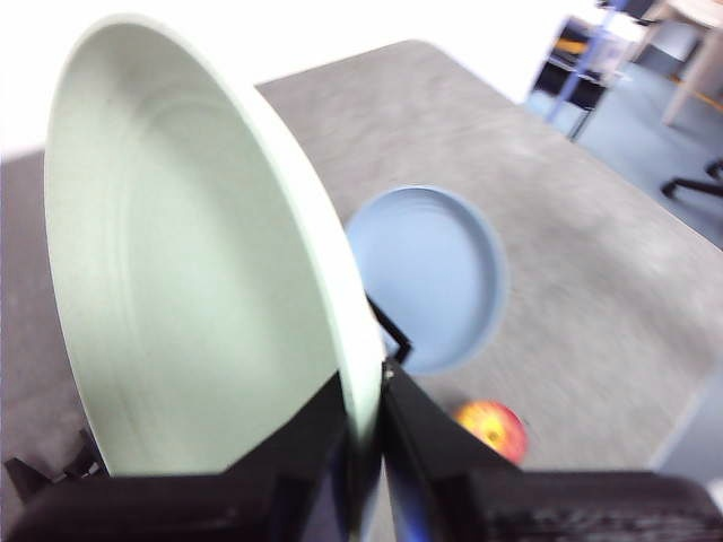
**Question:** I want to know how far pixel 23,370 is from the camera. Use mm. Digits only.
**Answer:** 497

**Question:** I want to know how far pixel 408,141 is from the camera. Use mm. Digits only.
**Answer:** 826

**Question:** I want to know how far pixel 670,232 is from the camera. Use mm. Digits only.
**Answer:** 823

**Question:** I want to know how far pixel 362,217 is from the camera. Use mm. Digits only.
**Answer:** 556

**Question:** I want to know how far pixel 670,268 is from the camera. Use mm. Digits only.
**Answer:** 768

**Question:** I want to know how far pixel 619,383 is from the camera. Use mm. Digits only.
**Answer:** 621

